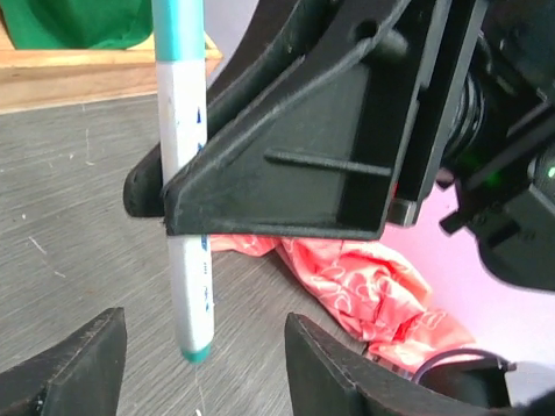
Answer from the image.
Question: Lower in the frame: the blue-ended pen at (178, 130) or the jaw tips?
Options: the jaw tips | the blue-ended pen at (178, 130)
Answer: the jaw tips

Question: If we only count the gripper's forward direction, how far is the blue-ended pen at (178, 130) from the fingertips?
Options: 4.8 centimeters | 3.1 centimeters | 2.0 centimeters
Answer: 2.0 centimeters

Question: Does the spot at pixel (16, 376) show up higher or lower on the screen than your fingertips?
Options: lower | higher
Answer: lower

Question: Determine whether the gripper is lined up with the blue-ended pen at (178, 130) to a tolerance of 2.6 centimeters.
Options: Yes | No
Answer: No

